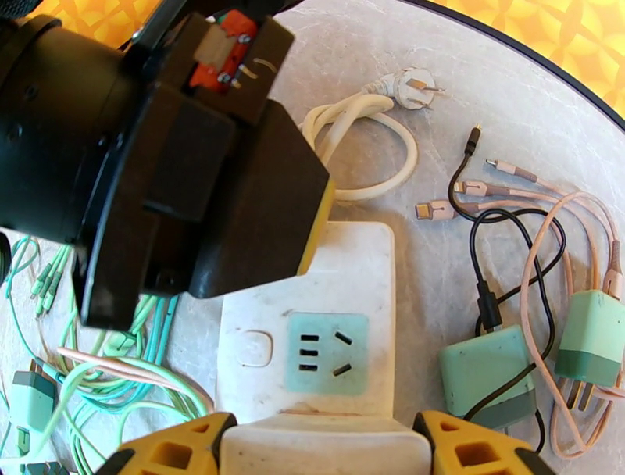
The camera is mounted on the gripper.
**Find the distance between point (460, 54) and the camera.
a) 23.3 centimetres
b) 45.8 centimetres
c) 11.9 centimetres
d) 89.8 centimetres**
a) 23.3 centimetres

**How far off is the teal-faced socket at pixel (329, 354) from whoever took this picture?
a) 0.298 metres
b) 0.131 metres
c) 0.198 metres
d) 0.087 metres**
b) 0.131 metres

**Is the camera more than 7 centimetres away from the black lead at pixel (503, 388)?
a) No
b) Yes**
b) Yes

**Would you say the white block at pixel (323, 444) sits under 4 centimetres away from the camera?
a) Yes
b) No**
b) No

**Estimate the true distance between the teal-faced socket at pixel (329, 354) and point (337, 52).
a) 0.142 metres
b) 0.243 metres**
b) 0.243 metres

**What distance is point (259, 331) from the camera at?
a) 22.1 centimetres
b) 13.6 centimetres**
b) 13.6 centimetres

